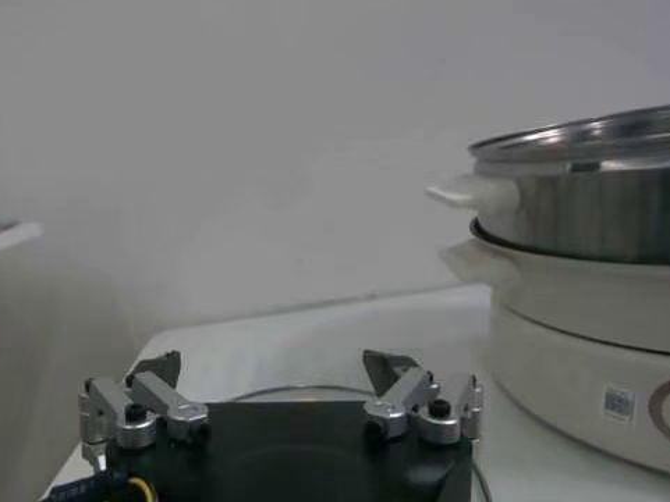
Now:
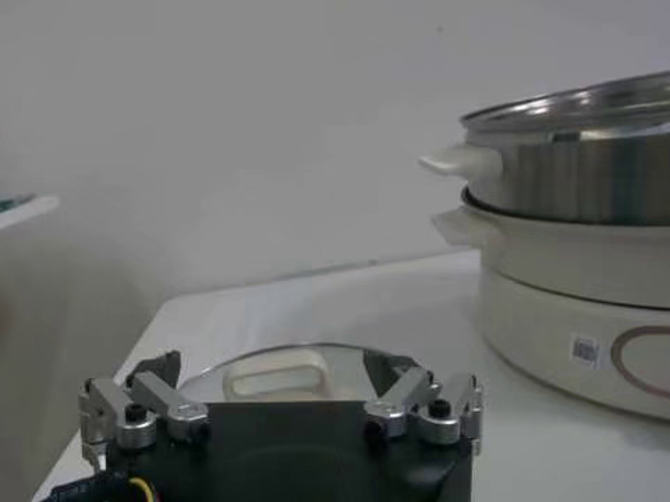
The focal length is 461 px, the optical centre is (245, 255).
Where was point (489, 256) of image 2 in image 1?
[502, 294]
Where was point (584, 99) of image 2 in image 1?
[596, 129]
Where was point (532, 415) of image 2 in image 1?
[559, 474]
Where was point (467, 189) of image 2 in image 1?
[476, 222]
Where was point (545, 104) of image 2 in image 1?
[558, 134]
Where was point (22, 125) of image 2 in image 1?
[8, 149]
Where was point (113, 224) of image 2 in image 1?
[100, 253]
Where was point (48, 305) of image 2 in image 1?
[28, 337]
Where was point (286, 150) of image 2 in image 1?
[281, 179]
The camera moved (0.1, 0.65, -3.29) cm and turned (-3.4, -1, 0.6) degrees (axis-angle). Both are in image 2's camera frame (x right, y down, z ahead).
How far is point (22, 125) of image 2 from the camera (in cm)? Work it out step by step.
In image 1: (8, 149)
Lens distortion: small
Without the rotation = (8, 149) rotated by (3.4, 1, -0.6) degrees = (13, 123)
Parallax in x = 13 − 22 = -9 px, too small to triangulate
Depth by eye ≈ 74.8 cm
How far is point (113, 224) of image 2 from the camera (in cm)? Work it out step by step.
In image 1: (100, 253)
Lens distortion: small
Without the rotation = (100, 253) rotated by (3.4, 1, -0.6) degrees = (108, 227)
Parallax in x = 108 − 113 = -5 px, too small to triangulate
Depth by eye ≈ 77.5 cm
